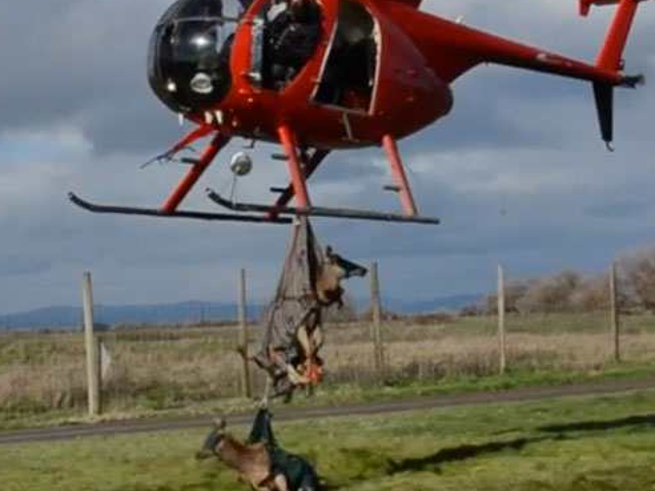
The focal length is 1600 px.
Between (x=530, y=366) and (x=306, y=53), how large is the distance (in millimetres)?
17545

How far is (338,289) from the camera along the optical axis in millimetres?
15416

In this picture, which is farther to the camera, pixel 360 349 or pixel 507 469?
pixel 360 349

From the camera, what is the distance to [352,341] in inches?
1564

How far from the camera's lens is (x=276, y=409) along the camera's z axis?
2448 cm

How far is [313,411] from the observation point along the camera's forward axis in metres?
23.8

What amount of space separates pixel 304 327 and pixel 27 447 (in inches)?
206

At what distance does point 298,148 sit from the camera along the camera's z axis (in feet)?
54.5

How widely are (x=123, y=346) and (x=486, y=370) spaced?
16229 mm

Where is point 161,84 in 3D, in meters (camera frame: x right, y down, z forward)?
(-1.64, -1.59, 15.78)

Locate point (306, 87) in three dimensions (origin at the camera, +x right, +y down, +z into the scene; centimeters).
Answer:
(-21, -160, 1607)

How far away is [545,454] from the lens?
16476 mm

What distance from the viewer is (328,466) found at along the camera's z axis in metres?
15.4

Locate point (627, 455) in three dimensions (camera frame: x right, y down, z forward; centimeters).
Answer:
(304, 213, 1615)

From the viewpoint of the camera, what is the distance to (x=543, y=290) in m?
78.5

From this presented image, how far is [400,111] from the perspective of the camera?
1708cm

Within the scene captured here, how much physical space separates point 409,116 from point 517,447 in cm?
374

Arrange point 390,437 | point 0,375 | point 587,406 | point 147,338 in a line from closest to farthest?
1. point 390,437
2. point 587,406
3. point 0,375
4. point 147,338

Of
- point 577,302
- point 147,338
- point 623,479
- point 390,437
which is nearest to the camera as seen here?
point 623,479

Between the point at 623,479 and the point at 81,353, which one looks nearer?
the point at 623,479

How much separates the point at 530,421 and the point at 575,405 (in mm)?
2297

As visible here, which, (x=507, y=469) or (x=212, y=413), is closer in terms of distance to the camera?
(x=507, y=469)

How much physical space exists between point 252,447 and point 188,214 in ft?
10.3
